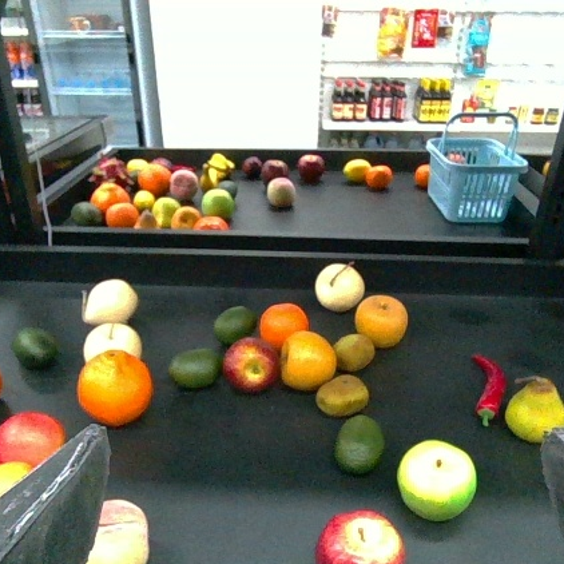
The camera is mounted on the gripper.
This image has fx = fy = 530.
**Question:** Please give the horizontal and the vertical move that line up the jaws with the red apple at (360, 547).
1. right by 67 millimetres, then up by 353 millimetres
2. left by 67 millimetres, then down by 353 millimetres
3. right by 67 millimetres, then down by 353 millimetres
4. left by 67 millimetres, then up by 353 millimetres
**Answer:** 3

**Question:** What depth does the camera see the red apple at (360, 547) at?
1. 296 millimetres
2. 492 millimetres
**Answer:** 2

